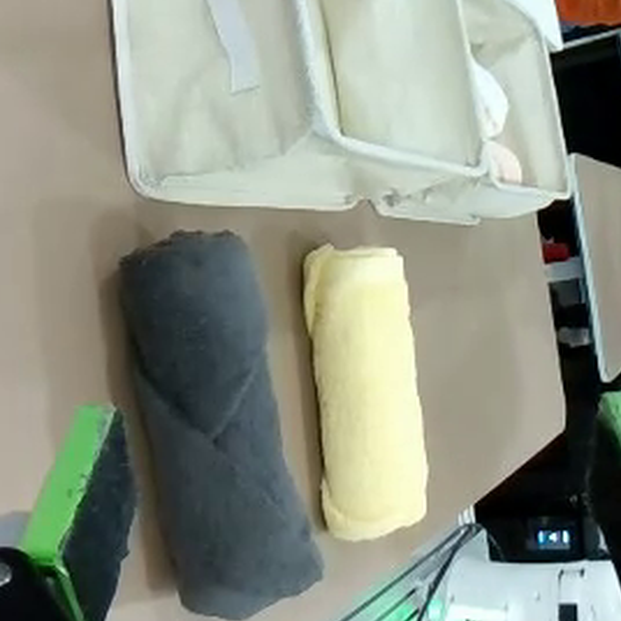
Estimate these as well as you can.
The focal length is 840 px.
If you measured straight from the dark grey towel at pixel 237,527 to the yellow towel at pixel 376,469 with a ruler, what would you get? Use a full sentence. In the real scene, the dark grey towel at pixel 237,527 and the yellow towel at pixel 376,469 are separated by 18.1 cm, point to point.
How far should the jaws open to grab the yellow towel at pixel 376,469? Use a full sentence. From the image, the width of the yellow towel at pixel 376,469 is estimated at 7.3 cm.
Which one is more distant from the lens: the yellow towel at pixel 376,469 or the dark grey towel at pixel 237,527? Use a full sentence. From the camera's viewpoint, the farther of the yellow towel at pixel 376,469 and the dark grey towel at pixel 237,527 is the yellow towel.
